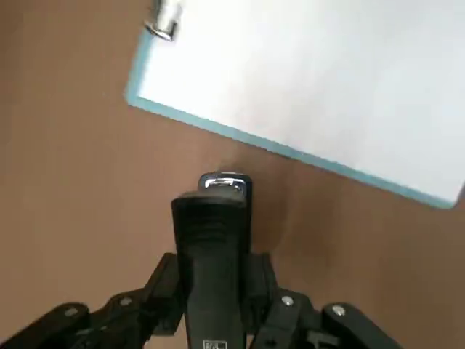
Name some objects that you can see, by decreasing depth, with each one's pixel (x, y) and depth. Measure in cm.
blue clipboard: [145, 42], 24.8 cm
white paper sheet: [376, 88], 24.0 cm

